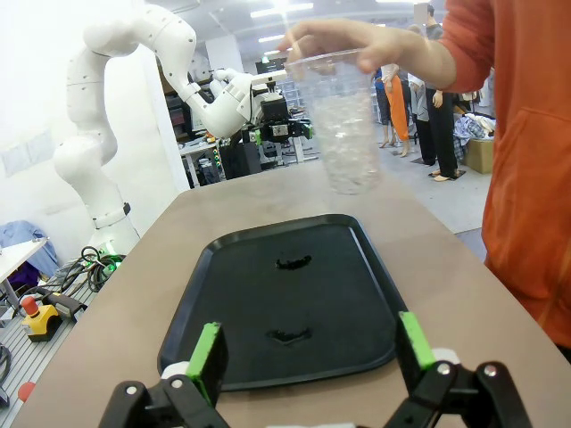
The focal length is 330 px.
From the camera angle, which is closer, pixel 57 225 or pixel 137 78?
pixel 137 78

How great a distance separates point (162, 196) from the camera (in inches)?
75.86

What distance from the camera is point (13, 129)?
67.85 inches

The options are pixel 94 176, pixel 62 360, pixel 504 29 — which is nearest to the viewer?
pixel 504 29

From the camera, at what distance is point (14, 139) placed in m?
1.755

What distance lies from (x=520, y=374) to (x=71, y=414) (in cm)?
42.3

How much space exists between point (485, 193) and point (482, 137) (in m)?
0.861

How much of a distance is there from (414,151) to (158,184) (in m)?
3.496

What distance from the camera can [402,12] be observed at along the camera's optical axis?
4721mm

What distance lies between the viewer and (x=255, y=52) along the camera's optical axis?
203.14 inches

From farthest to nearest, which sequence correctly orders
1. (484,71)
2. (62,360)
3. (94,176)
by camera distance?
(94,176), (484,71), (62,360)

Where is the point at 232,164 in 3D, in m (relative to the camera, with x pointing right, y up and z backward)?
(-0.451, 0.577, -3.072)

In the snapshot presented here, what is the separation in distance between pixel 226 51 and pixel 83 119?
5223mm

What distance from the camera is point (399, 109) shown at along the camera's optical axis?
3.979 metres

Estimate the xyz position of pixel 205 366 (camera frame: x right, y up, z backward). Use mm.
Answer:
(-27, -52, -111)

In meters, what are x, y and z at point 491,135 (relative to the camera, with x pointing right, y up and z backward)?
(2.271, 0.950, -2.887)

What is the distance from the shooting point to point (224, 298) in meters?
0.403

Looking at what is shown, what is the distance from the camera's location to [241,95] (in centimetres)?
72.7

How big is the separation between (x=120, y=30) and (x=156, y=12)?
0.099 m

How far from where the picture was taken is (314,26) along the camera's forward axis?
0.347 meters

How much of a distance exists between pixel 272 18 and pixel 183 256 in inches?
216.98

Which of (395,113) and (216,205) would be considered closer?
(216,205)

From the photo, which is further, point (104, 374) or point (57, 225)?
point (57, 225)
